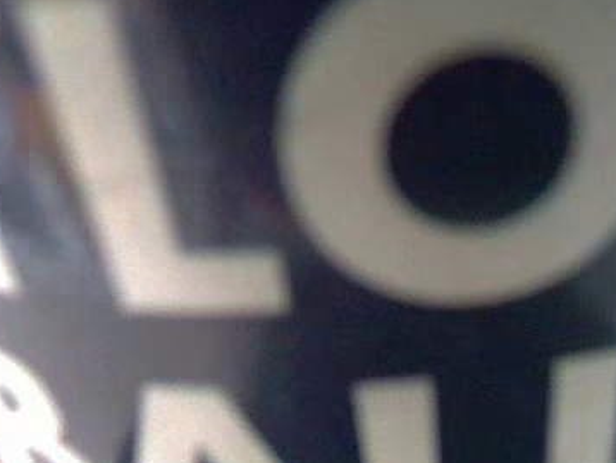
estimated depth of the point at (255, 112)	3.6 cm
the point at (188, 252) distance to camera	4.0 cm
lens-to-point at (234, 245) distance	3.9 cm
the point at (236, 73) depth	3.5 cm
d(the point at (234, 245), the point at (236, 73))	1.0 cm
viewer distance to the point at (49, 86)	3.7 cm
